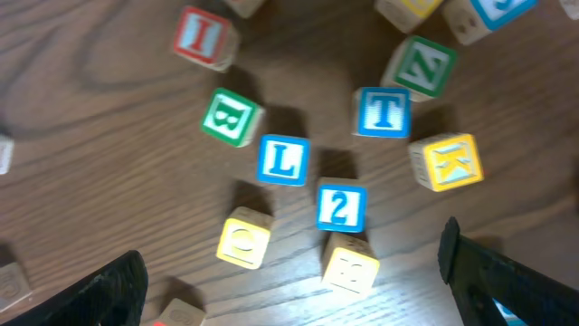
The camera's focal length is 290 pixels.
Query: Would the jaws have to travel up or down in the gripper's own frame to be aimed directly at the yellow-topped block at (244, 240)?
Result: down
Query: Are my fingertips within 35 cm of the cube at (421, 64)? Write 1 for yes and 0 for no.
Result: 1
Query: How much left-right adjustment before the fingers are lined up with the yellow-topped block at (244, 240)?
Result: 2.8 cm left
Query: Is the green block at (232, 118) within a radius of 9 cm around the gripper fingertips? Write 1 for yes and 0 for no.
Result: 0
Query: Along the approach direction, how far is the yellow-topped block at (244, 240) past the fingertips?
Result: 8.3 cm
